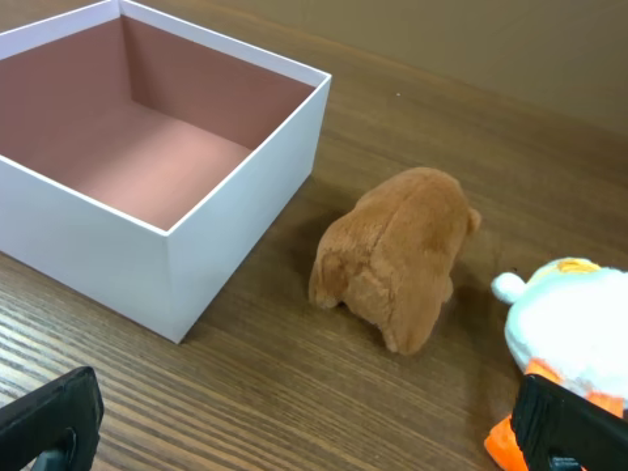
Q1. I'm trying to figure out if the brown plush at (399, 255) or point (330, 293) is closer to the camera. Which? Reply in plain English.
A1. Closer: the brown plush at (399, 255)

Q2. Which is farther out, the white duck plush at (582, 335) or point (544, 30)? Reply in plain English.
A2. point (544, 30)

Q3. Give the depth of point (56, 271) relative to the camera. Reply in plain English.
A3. Looks like 25 cm.

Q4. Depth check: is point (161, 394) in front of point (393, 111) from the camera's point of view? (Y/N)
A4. Y

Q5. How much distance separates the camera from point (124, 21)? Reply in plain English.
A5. 34 cm or so.

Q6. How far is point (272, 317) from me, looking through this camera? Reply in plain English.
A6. Estimated at 27 cm.

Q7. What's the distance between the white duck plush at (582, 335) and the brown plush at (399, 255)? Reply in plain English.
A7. About 11 cm apart.

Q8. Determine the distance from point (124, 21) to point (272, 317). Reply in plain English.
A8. That's roughly 27 cm.

